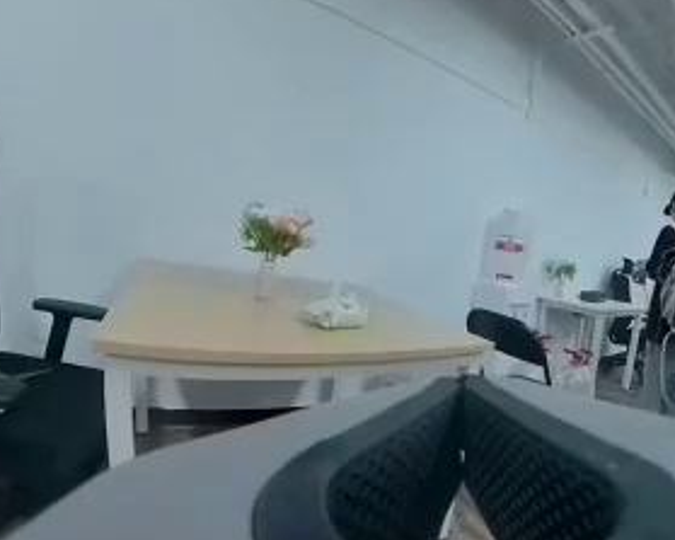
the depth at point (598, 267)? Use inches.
about 110.2 in
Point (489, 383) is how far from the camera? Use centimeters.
about 9.9 cm
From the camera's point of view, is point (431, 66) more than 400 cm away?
nope
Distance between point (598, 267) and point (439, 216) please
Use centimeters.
about 197.2 cm
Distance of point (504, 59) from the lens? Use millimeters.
about 2061 mm
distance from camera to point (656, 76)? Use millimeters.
about 2471 mm
